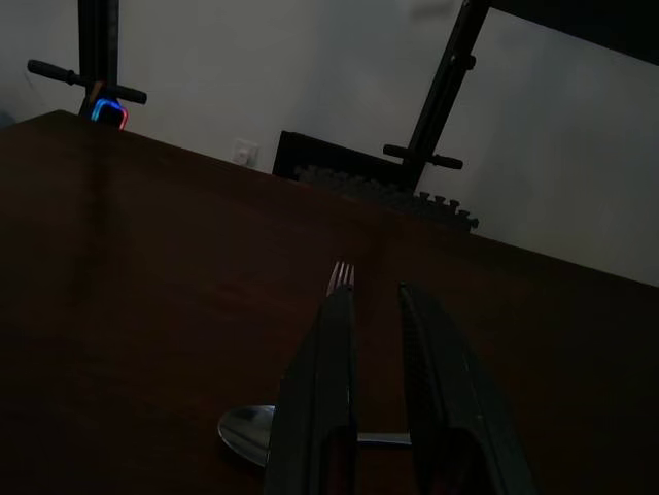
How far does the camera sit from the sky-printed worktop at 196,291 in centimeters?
The camera can't see the sky-printed worktop from here.

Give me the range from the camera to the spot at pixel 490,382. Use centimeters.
7.8 centimeters.

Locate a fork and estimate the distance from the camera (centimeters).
340,276, 38.5 centimeters

